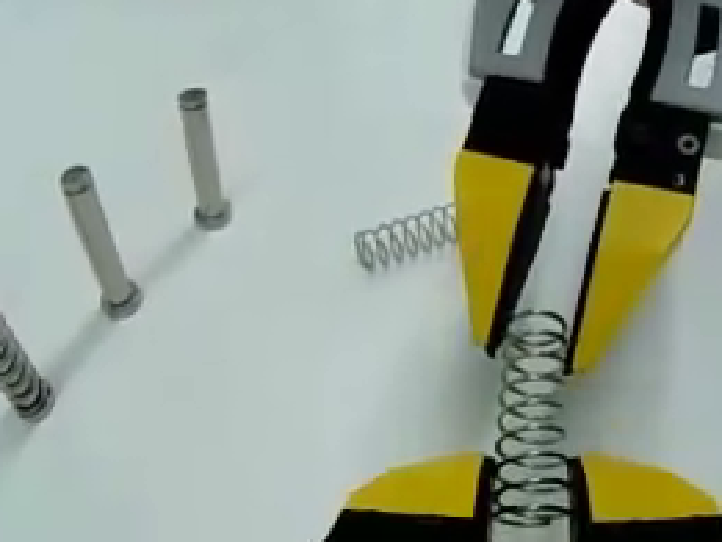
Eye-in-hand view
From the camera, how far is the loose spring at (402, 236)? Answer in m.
0.239 m.

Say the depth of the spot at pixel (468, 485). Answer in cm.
Close to 9.6 cm.

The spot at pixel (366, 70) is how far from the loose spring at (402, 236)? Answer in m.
That's roughly 0.146 m.

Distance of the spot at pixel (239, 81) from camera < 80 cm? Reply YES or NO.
YES

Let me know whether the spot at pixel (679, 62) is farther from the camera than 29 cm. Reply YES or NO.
NO

